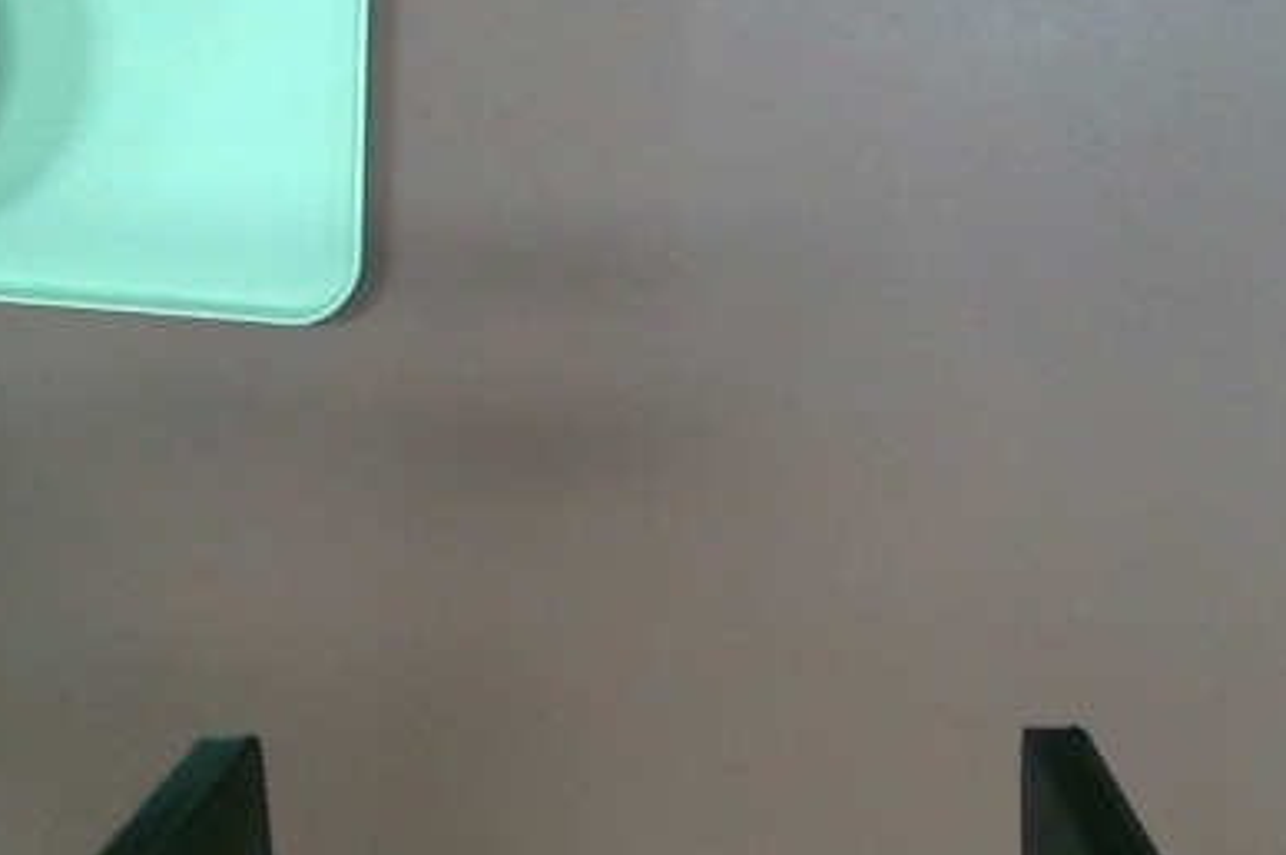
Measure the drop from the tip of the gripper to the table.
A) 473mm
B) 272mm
A
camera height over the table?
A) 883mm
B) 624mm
B
